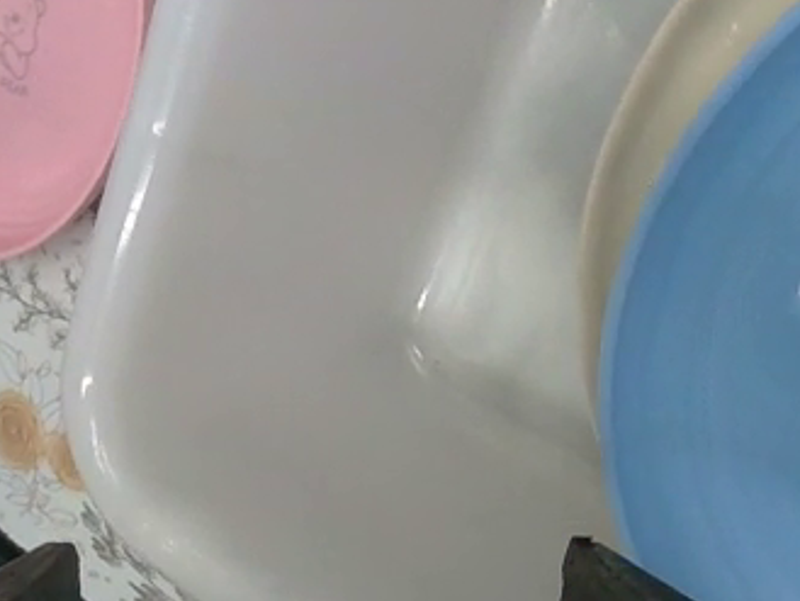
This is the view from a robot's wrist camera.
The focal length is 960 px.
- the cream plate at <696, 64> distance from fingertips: 5.3 inches
